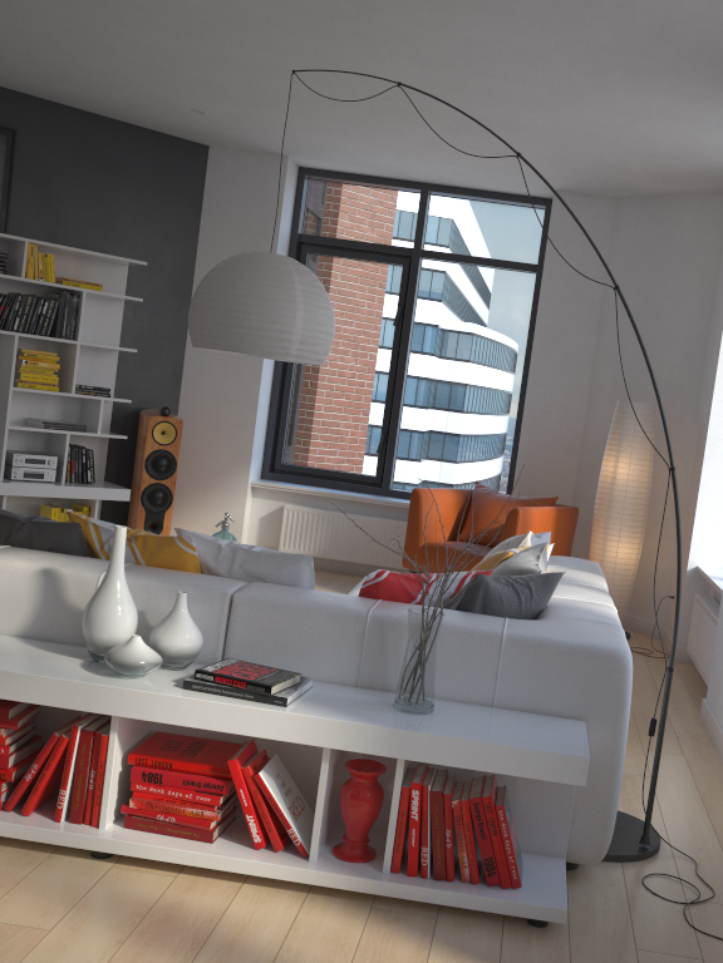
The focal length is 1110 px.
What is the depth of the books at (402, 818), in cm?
313.1
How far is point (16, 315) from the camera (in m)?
7.15
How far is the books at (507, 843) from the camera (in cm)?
314.4
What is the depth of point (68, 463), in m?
7.52
